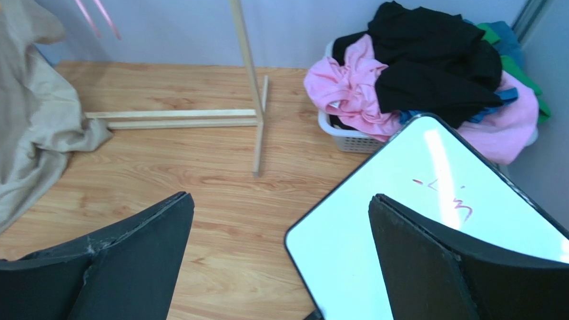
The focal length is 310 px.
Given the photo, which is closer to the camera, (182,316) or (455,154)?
(455,154)

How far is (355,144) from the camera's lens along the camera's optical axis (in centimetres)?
58.0

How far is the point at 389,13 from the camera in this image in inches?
22.08

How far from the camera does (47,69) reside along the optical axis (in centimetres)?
66.2

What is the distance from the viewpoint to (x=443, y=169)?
377 mm

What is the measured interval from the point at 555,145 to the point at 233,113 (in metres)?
0.55

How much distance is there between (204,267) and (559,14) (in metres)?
0.71

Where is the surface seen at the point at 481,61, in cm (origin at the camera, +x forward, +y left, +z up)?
(42.8, -27.3, 13.7)

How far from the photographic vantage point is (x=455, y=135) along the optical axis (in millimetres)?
377

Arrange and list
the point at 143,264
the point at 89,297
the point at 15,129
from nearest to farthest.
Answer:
the point at 89,297 < the point at 143,264 < the point at 15,129

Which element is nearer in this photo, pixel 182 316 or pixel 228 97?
pixel 182 316

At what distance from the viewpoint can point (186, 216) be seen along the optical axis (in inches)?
5.62

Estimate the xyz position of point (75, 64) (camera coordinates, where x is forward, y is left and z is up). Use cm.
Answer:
(86.3, 59.7, 27.3)

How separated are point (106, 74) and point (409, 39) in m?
0.76

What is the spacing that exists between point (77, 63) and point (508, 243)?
3.471 feet

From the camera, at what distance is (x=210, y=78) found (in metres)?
0.78

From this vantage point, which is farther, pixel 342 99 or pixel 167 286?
pixel 342 99

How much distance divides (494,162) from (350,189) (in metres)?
0.22

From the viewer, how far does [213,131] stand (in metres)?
0.68

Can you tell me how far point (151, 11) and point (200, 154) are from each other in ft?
1.21

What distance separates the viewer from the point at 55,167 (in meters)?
0.64

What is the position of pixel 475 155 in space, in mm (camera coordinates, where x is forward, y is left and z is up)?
(360, -223, 5)

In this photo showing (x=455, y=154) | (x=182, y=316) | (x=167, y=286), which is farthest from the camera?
(x=182, y=316)
